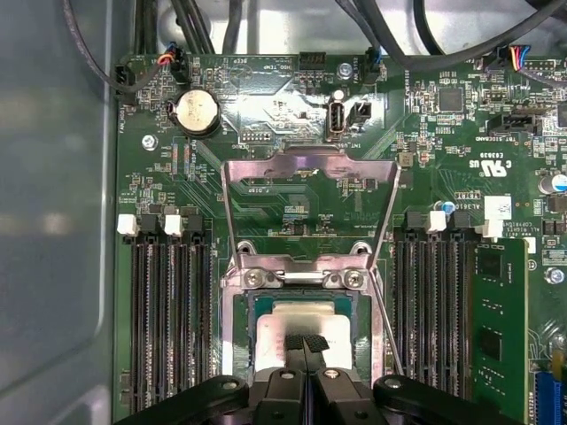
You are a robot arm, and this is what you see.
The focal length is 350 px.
Depth reading at the surface at [506, 113]?
[A] 305 millimetres [B] 170 millimetres
-> [B]
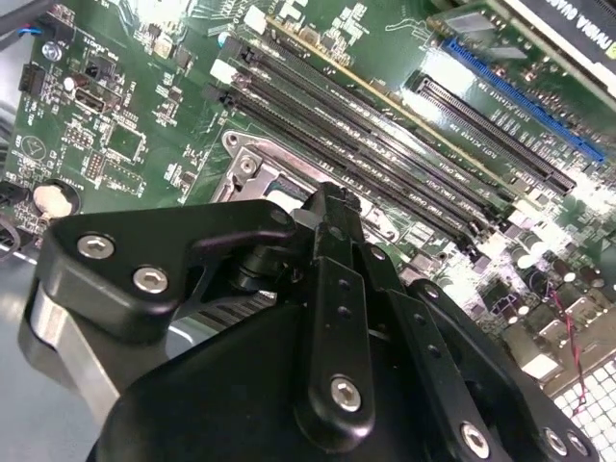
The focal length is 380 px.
Depth reading at the surface at [530, 259]?
[A] 195 millimetres [B] 109 millimetres [C] 633 millimetres [D] 352 millimetres
-> [A]
